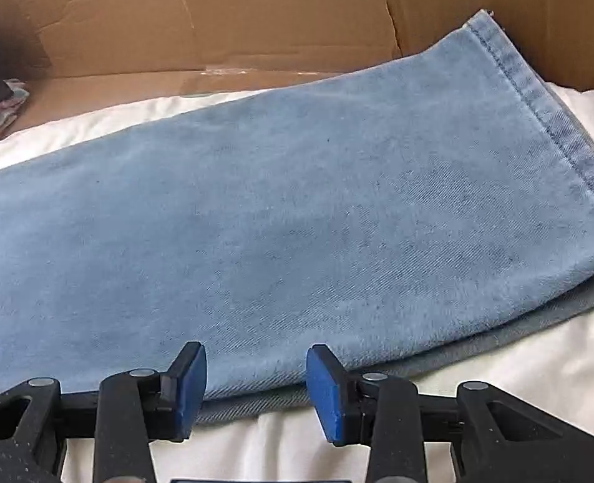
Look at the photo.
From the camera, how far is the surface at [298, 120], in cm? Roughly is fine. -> 32 cm from the camera.
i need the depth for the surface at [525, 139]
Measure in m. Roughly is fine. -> That's 0.25 m.
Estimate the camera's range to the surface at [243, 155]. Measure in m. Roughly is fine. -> 0.31 m, roughly.
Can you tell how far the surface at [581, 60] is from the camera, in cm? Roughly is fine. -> The surface at [581, 60] sits about 29 cm away.
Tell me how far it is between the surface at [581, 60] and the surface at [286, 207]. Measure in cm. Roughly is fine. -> Roughly 25 cm.
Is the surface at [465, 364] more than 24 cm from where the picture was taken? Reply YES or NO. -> NO.
